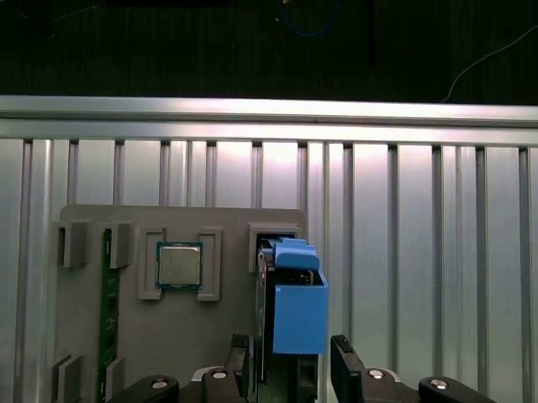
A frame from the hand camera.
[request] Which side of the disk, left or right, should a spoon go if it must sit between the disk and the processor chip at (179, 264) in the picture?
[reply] Left.
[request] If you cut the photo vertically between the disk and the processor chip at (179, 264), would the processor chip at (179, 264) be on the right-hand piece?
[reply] No.
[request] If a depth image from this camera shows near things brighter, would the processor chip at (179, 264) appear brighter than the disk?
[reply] No.
